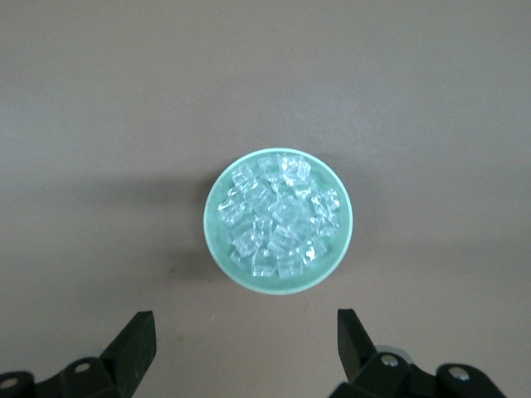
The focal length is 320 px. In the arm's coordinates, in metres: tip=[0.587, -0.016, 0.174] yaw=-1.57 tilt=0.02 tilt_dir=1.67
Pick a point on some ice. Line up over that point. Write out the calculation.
Ice: at (262, 267)
Spot straight below the gripper: (257, 245)
Error right in the image ≈ 0.005 m
Error up in the image ≈ -0.021 m
Image right, in the arm's axes = (cos(yaw), sin(yaw)) = (cos(-1.57), sin(-1.57)) = (0.001, -1.000)
Image up, in the arm's axes = (-sin(yaw), cos(yaw)) = (1.000, 0.001)
Move = error right · image right + error up · image up = 0.005 · (0.001, -1.000) + (-0.021) · (1.000, 0.001) = (-0.021, -0.005) m
Goal = tip + move = (0.587, -0.016) + (-0.021, -0.005) = (0.566, -0.021) m
Distance to move = √((-0.021)² + (-0.005)²) = 0.022 m
Already lined up (within 0.02 m)? 0.022 ≥ 0.02, so no
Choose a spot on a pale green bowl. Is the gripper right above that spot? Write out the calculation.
Pale green bowl: at (323, 265)
Spot straight below the gripper: (257, 245)
Error right in the image ≈ 0.062 m
Error up in the image ≈ -0.017 m
Image right, in the arm's axes = (cos(yaw), sin(yaw)) = (cos(-1.57), sin(-1.57)) = (0.001, -1.000)
Image up, in the arm's axes = (-sin(yaw), cos(yaw)) = (1.000, 0.001)
Move = error right · image right + error up · image up = 0.062 · (0.001, -1.000) + (-0.017) · (1.000, 0.001) = (-0.017, -0.062) m
Goal = tip + move = (0.587, -0.016) + (-0.017, -0.062) = (0.570, -0.078) m
Distance to move = √((-0.017)² + (-0.062)²) = 0.064 m
Lined up (within 0.02 m)? 0.064 ≥ 0.02, so no
